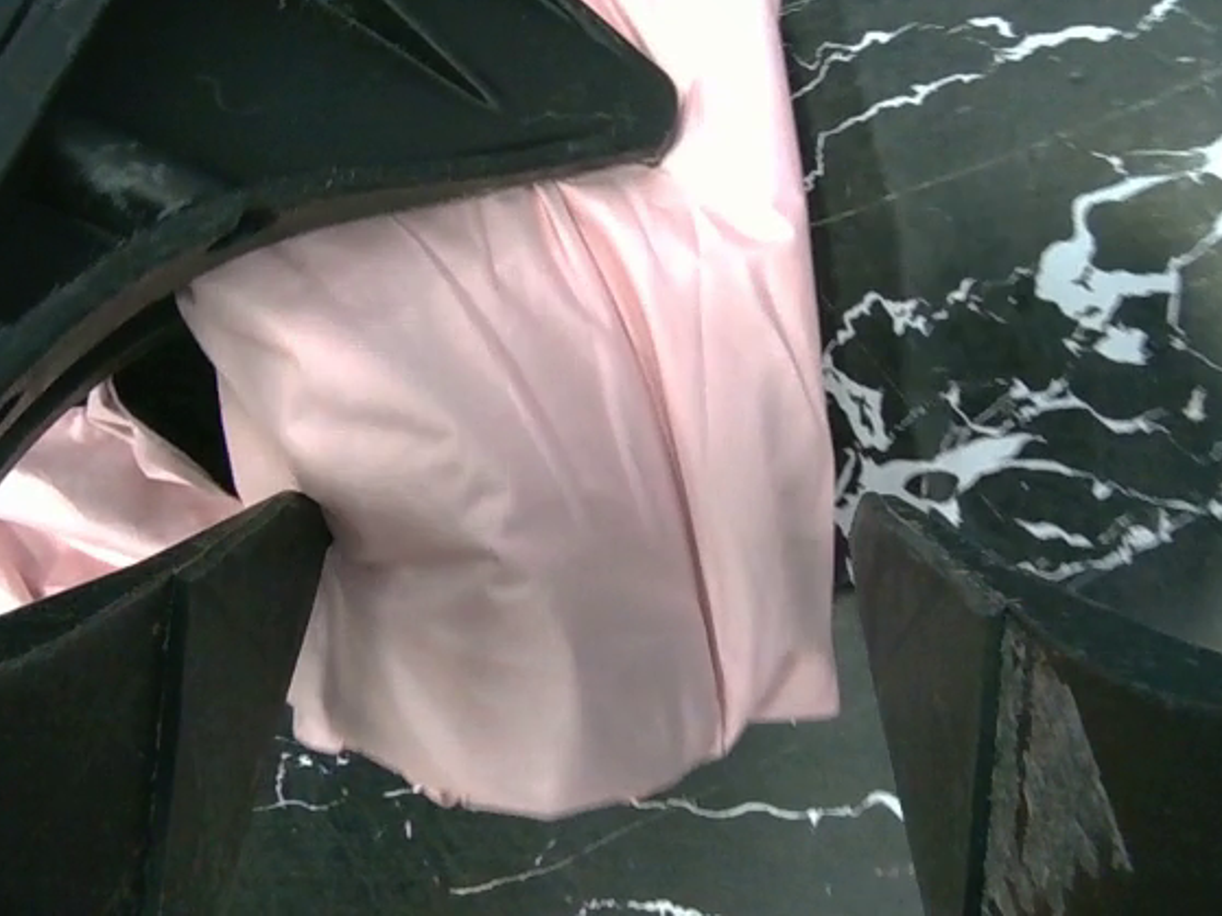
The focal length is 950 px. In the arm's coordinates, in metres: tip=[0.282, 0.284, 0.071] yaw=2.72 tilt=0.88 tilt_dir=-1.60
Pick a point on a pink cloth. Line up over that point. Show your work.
Pink cloth: pixel (517, 363)
Spot straight below the gripper: (581, 513)
Gap right in the picture ≈ -0.003 m
Gap up in the picture ≈ 0.024 m
Picture right, in the arm's axes = (cos(yaw), sin(yaw)) = (cos(2.72), sin(2.72)) = (-0.912, 0.409)
Picture up, in the arm's axes = (-sin(yaw), cos(yaw)) = (-0.409, -0.912)
Move = gap right × picture right + gap up × picture up = -0.003 × (-0.912, 0.409) + 0.024 × (-0.409, -0.912) = (-0.007, -0.023) m
New position = tip + move = (0.282, 0.284) + (-0.007, -0.023) = (0.275, 0.261) m
Distance to move = √((-0.007)² + (-0.023)²) = 0.024 m
Already lined up (within 0.02 m)? 0.024 ≥ 0.02, so no
